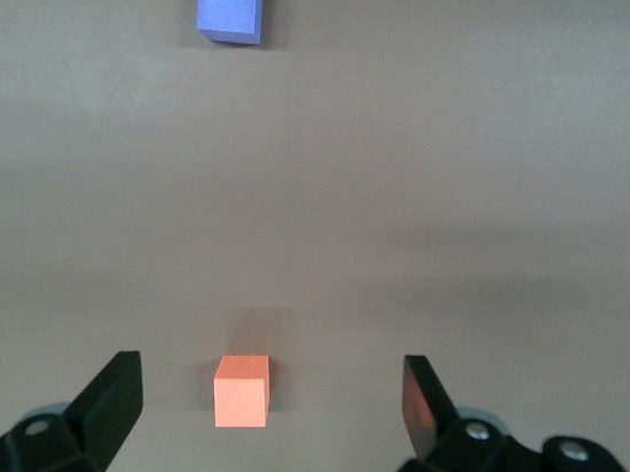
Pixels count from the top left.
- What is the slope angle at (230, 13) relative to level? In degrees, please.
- Approximately 3 degrees.
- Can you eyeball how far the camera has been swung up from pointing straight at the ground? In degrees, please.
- Approximately 14 degrees.
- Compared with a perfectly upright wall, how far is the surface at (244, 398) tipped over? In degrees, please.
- Approximately 88 degrees.
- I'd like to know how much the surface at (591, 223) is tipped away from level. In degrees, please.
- Approximately 0 degrees.
